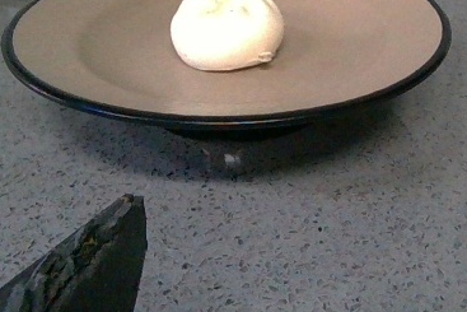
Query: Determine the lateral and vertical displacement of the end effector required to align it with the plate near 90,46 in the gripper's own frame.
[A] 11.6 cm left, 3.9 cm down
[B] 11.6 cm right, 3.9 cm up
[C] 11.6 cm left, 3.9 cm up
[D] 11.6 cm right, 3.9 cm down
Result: [A] 11.6 cm left, 3.9 cm down
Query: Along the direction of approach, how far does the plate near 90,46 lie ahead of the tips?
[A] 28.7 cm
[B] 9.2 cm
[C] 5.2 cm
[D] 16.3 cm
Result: [D] 16.3 cm
